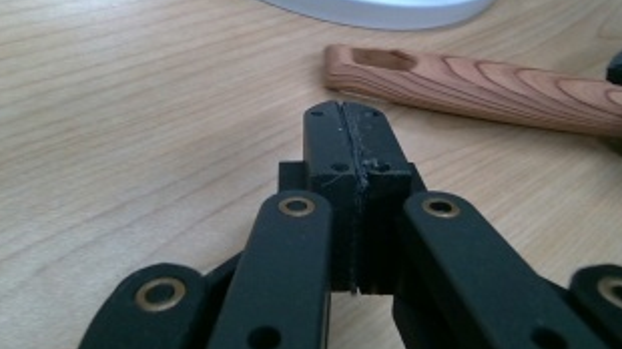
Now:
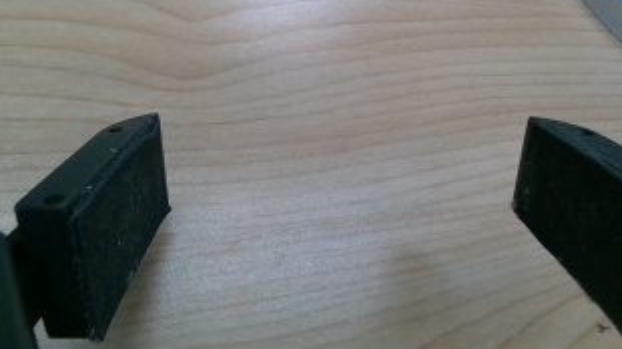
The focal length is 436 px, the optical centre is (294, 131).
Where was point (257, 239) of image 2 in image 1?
out of view
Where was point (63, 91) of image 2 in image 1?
out of view
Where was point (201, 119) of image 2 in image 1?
out of view
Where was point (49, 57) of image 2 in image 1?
out of view
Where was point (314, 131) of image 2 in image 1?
out of view
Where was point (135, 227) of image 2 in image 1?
on the gripper
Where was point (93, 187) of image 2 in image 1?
on the gripper
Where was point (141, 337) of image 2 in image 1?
out of view
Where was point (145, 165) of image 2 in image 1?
on the gripper
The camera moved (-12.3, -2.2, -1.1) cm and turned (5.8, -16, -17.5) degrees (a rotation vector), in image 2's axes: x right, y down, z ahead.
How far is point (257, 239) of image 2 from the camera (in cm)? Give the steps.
In image 1: out of view, so can't triangulate
Depth by eye ≈ 10.7 cm
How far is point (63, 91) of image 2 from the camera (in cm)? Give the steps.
In image 1: out of view, so can't triangulate
Depth by eye ≈ 12.0 cm
